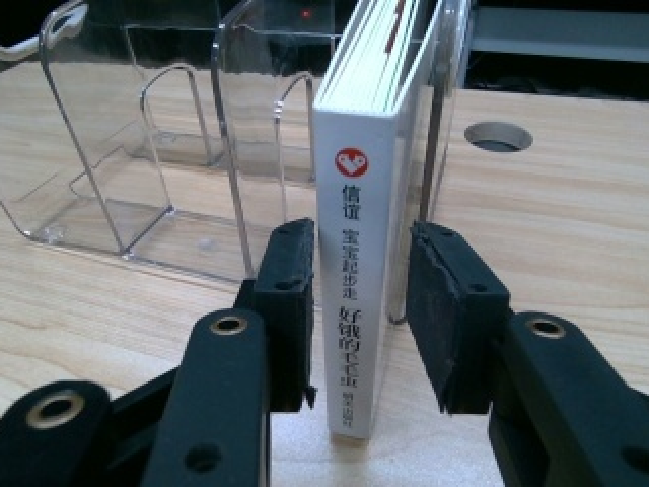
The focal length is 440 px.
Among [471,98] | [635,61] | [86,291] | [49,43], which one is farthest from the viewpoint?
[635,61]

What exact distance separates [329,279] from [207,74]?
0.231 meters

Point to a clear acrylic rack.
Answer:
[149,153]

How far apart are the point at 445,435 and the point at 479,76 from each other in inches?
72.37

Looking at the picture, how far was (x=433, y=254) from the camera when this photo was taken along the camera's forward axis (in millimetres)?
88

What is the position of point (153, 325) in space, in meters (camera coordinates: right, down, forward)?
(-0.084, 0.040, 0.217)

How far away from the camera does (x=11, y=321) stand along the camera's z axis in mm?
223

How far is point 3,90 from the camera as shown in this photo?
24.0 centimetres

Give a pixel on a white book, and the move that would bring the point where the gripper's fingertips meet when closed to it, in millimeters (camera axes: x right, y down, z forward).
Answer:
[357,203], offset (-3, -14, -26)

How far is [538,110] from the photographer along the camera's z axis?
365 millimetres

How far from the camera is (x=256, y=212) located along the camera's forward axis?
0.205m

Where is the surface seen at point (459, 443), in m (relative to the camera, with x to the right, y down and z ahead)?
(0.051, 0.076, 0.166)

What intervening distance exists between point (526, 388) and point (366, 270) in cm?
4.2

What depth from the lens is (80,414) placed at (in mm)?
54

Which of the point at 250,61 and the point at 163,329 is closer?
the point at 250,61

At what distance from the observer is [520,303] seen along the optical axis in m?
0.214

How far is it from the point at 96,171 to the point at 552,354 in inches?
8.32

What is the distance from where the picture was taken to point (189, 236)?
26.3 cm

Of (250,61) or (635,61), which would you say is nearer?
(250,61)
